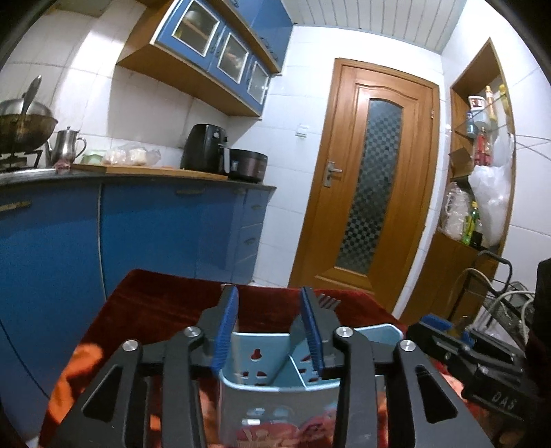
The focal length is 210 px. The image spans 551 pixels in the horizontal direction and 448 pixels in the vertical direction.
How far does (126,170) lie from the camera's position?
44.5 centimetres

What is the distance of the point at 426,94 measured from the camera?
3.266 feet

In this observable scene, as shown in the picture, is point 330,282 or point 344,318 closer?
point 344,318

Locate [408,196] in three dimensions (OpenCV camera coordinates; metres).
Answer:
(0.946, -0.267, 1.220)

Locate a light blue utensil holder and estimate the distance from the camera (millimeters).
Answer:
[276, 376], 177 millimeters

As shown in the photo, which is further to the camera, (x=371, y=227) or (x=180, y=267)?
(x=371, y=227)

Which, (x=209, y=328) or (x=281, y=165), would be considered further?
(x=281, y=165)

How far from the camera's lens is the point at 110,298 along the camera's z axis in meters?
0.27

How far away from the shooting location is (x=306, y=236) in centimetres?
151.9

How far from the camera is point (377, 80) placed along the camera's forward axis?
3.672 feet

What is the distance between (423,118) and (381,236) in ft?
3.11

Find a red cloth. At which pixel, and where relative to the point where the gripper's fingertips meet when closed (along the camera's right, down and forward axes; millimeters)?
[165,300], offset (-181, 76, 193)

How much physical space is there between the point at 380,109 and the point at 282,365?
1.62 metres

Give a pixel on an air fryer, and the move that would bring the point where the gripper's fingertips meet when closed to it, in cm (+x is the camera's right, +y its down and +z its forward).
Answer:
(205,148), offset (-34.7, -49.7, 89.6)

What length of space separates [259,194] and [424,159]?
119.5cm

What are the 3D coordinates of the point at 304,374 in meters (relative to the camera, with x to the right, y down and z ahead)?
(0.035, 0.145, 0.186)

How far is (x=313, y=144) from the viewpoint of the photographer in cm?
138.7

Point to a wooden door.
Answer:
[365,186]

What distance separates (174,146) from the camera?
3.772ft

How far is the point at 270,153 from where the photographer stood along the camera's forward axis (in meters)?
1.50

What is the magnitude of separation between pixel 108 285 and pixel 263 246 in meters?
1.24

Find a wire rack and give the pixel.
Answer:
[503, 304]
